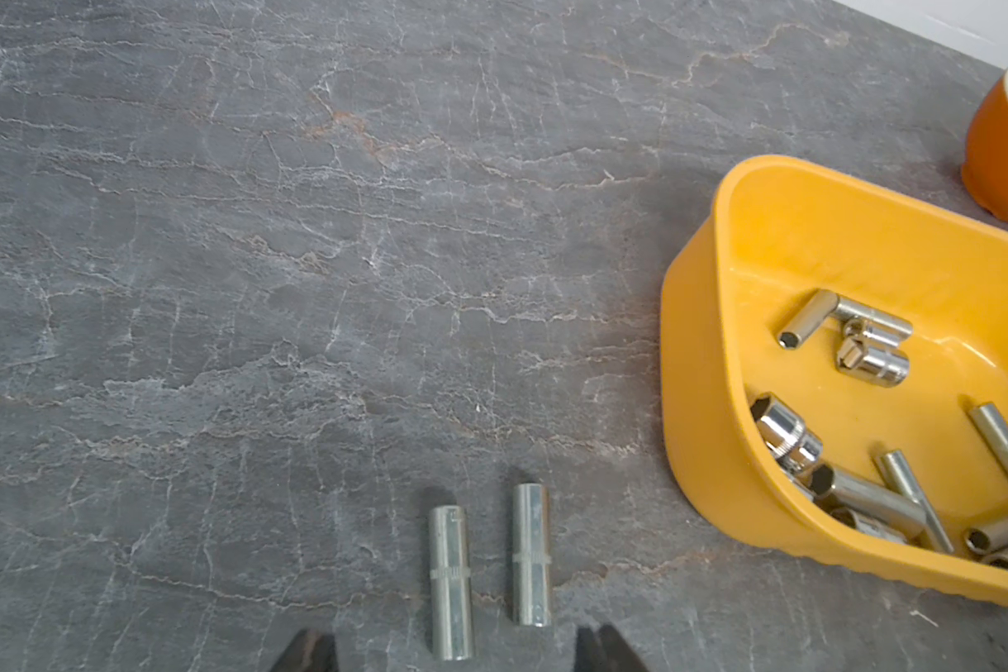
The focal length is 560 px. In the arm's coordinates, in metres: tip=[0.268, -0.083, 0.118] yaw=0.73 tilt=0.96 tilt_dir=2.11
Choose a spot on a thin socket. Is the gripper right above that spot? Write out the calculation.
Thin socket: at (996, 431)
Where the gripper would land: (369, 643)
Offset right in the picture ≈ 0.324 m
Offset up in the picture ≈ 0.091 m
Picture right, in the arm's axes = (cos(yaw), sin(yaw)) = (cos(0.73), sin(0.73)) = (0.745, 0.667)
Picture up, in the arm's axes = (-sin(yaw), cos(yaw)) = (-0.667, 0.745)
Move = offset right × picture right + offset up × picture up = 0.324 × (0.745, 0.667) + 0.091 × (-0.667, 0.745) = (0.181, 0.284) m
Goal = tip + move = (0.268, -0.083) + (0.181, 0.284) = (0.449, 0.201) m
Distance to move = √(0.181² + 0.284²) = 0.337 m
Lined up (within 0.02 m)? 0.337 ≥ 0.02, so no
